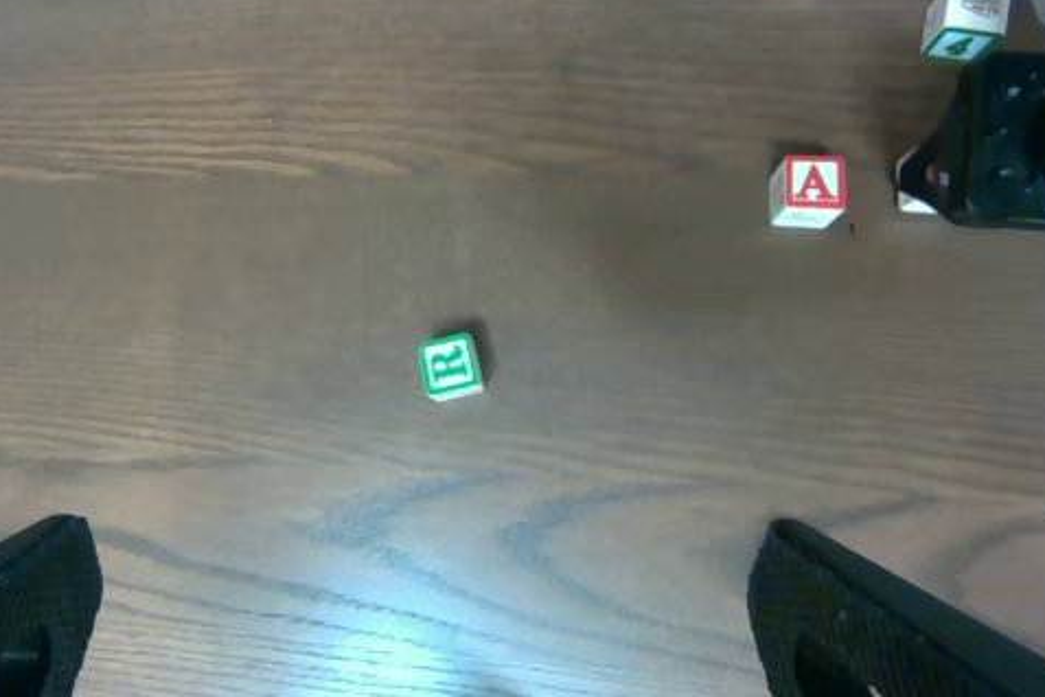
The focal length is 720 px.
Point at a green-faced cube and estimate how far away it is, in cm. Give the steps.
Position in the image: (452, 378)
Opposite edges: (443, 339), (457, 396)
Size in pixels = sqrt((457 - 443)^2 + (396 - 339)^2) = 59 px
Physical size: about 3.2 cm
Distance from the camera = focal length * physical size / size in pixels = 720 * 3.2 / 59 = 39.1 cm
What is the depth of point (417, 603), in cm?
39.2
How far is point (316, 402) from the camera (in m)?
0.428
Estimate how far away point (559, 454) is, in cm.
39.6
